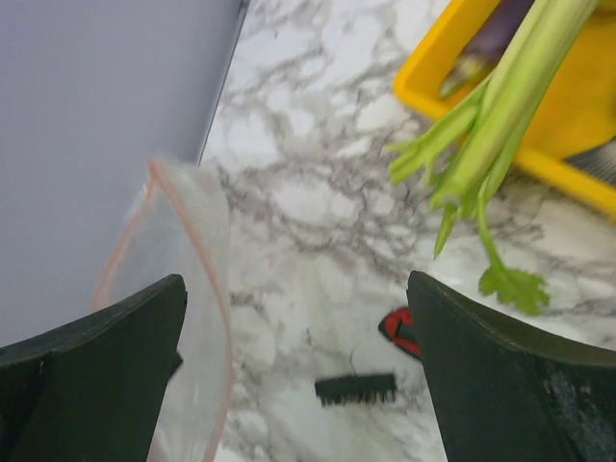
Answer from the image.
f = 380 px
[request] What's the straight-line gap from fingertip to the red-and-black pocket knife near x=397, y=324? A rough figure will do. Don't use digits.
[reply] Eight inches
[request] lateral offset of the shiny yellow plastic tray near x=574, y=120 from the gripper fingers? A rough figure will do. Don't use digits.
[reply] Right: eight inches
